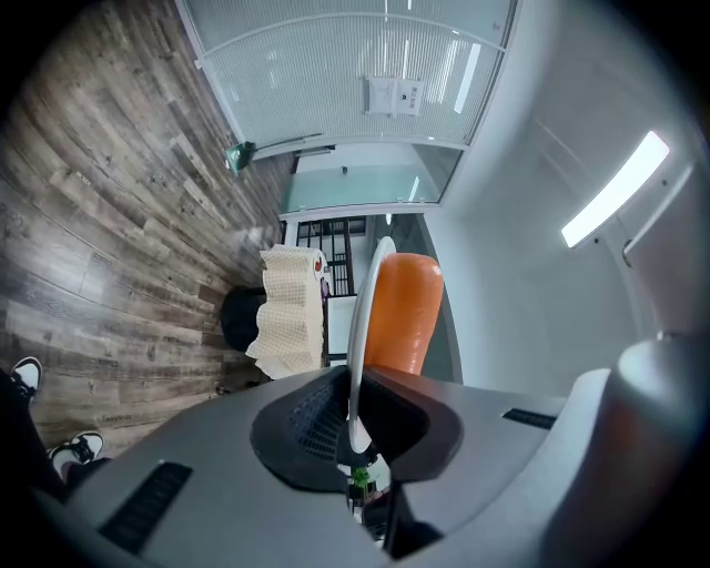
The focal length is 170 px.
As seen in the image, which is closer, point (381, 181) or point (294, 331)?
point (294, 331)

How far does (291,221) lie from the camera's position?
7.092 ft

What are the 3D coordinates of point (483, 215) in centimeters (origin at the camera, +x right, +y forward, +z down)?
(199.8, 211.4, -105.6)

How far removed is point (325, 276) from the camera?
4.157 ft

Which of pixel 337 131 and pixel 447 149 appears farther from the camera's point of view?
pixel 447 149

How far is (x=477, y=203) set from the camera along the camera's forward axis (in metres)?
1.909

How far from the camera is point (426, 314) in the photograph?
0.348 feet

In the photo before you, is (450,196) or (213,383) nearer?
(213,383)

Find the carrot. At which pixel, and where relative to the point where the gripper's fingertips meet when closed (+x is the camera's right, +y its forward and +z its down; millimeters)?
[402,311], offset (23, -5, -36)

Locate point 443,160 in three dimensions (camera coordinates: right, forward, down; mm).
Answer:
(1095, 1641, -1522)

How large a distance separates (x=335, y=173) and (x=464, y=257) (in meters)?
2.206

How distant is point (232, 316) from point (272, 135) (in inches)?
59.73

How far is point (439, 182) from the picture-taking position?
1877mm

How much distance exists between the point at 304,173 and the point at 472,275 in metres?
2.839

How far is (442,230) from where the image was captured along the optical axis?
2.122 m

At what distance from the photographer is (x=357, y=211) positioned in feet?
6.957

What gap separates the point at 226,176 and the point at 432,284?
160.4 centimetres

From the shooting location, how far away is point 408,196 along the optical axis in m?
2.057
